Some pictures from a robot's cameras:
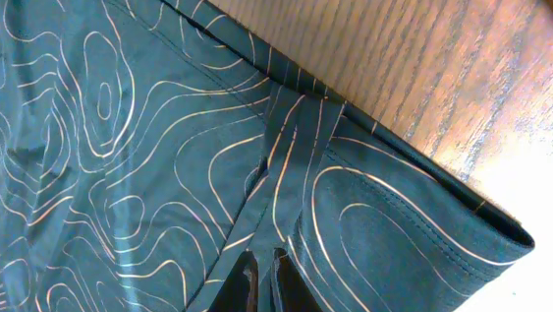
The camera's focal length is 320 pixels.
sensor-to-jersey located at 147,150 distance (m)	0.210
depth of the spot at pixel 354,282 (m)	0.158
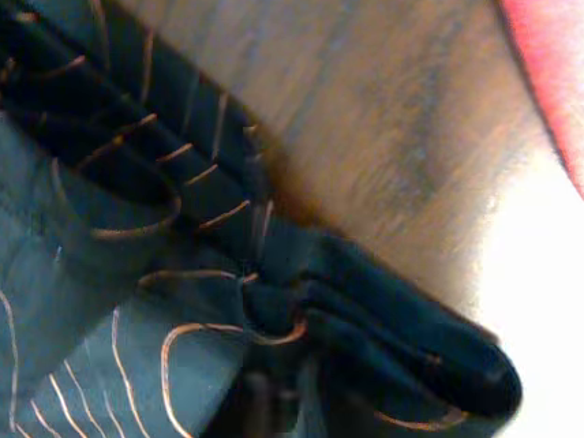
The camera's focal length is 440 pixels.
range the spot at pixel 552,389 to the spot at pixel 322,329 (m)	0.046
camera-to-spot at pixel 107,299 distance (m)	0.085
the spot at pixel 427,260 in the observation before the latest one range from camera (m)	0.138
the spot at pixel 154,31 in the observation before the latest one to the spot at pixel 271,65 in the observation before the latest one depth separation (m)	0.030
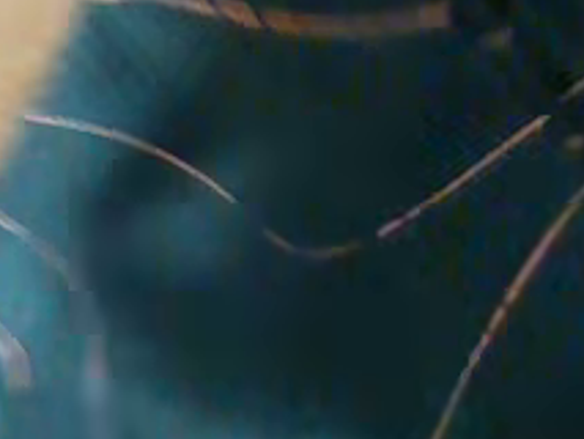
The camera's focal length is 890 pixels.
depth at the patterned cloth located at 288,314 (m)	0.128
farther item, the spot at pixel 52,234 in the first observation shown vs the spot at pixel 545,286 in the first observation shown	spot at pixel 52,234 in the first observation shown
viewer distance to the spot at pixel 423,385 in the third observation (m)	0.119
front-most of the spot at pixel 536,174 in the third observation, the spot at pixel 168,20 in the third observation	spot at pixel 536,174 in the third observation
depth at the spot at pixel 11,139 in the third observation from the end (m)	0.291
